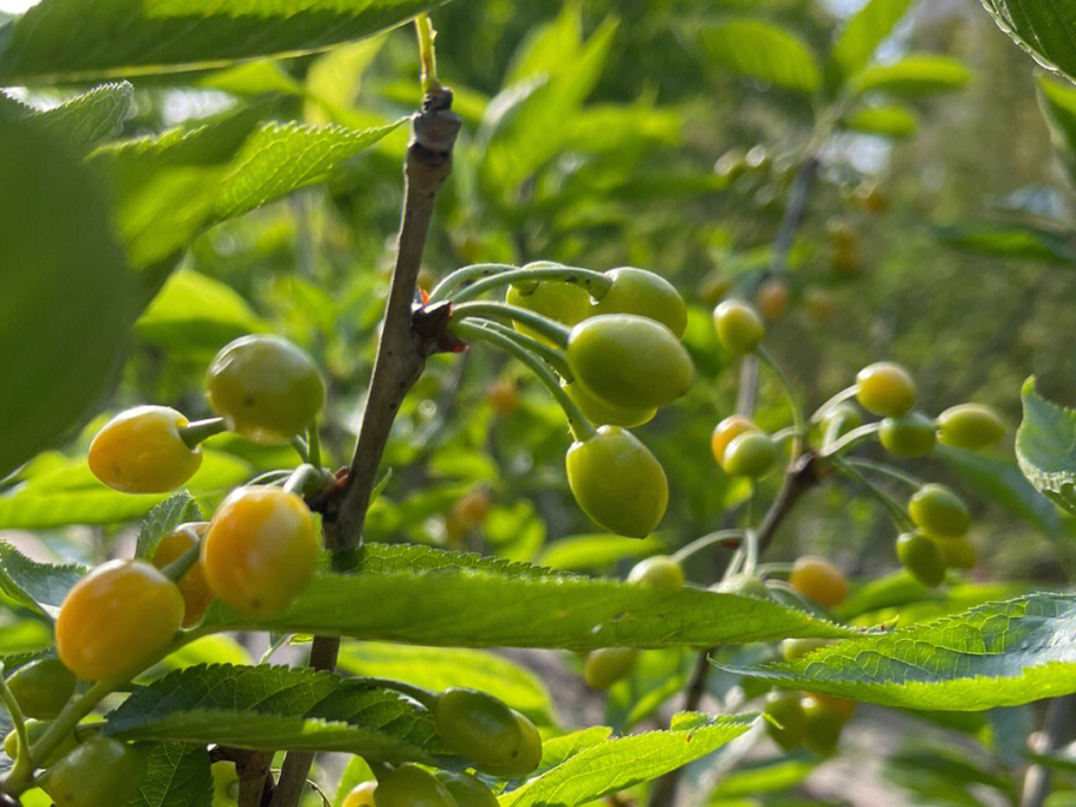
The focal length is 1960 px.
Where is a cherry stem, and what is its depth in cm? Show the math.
Position in the image: (516, 275)
Endpoints: (434, 288), (611, 276)
Size in the image = √((611 − 434)² + (288 − 276)²) = 177 px
True size ≈ 2.6 cm
Depth = focal length × true size ÷ size in the image = 1960 × 2.6 ÷ 177 = 28.8 cm
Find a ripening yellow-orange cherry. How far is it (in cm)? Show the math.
Position in the image: (261, 550)
Endpoints: (245, 614), (275, 488)
Size in the image = √((275 − 245)² + (614 − 488)²) = 130 px
True size ≈ 1.5 cm
Depth = focal length × true size ÷ size in the image = 1960 × 1.5 ÷ 130 = 22.6 cm
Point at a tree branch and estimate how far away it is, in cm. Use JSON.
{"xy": [358, 496], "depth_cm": 26.7}
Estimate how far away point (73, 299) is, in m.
0.180
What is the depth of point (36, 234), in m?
0.176
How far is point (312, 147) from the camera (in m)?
0.265
